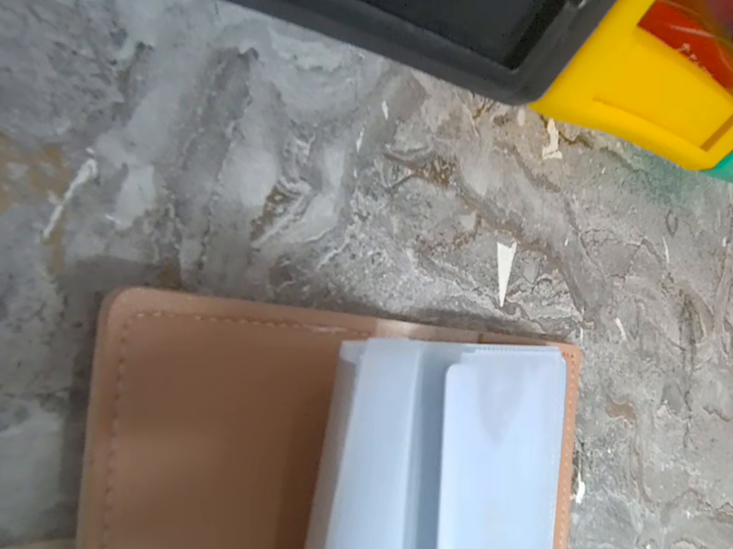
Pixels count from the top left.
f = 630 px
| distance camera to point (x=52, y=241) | 4.7 inches |
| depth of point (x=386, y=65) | 6.5 inches |
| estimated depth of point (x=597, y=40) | 5.7 inches |
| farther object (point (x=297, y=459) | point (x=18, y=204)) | Point (x=297, y=459) |
